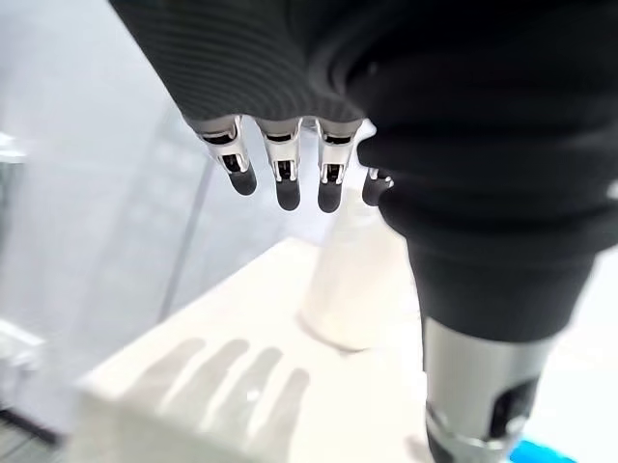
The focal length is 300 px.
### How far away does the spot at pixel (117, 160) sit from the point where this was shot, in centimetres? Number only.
62.2

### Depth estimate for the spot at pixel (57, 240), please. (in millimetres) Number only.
654

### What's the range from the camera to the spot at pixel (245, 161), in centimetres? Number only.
15.4

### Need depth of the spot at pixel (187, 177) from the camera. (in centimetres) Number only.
61.6

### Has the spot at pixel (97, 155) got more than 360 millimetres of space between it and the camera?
yes

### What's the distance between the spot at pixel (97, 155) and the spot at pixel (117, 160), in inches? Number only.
1.8

